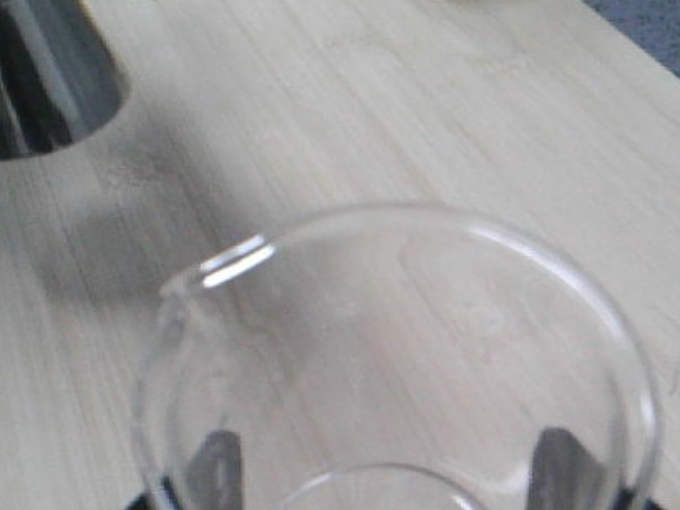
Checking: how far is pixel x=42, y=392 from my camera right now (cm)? 18.1 centimeters.
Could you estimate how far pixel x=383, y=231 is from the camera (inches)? 4.0 inches.
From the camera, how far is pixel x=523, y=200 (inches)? 8.6 inches.
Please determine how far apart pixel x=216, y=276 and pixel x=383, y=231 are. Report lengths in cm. 2.1 centimeters.
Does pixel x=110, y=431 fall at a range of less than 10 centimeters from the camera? No.
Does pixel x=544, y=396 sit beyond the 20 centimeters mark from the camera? No.
